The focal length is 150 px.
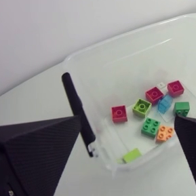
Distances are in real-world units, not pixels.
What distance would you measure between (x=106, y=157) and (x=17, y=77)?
0.479m

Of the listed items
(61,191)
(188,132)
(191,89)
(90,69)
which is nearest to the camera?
(188,132)

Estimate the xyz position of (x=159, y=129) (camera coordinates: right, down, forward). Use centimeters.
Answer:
(12.1, 6.7, 28.8)

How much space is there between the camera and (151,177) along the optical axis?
25.9 centimetres

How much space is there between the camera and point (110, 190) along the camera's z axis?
26.5cm

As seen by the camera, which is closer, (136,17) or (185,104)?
(185,104)

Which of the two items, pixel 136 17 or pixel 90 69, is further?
pixel 136 17

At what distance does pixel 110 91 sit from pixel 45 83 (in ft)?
0.852

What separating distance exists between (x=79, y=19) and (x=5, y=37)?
24.5 cm

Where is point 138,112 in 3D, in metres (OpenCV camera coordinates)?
(0.086, 0.032, 0.326)

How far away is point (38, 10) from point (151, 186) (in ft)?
1.678

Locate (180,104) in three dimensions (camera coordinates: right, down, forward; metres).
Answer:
(0.177, 0.017, 0.298)

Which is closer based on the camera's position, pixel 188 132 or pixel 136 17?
pixel 188 132

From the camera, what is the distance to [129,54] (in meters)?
0.264

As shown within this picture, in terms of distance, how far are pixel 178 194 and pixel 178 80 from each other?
0.940 feet

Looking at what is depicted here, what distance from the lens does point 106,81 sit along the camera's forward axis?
28.6 centimetres

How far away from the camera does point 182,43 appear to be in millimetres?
289

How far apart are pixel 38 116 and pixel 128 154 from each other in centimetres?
26.6

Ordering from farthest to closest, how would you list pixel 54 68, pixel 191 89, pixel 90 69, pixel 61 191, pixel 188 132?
pixel 54 68, pixel 191 89, pixel 61 191, pixel 90 69, pixel 188 132

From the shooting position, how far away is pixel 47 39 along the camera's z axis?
0.449 metres

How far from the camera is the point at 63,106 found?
15.96 inches

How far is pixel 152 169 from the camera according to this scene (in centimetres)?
26.8

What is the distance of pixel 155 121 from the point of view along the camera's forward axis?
300 millimetres
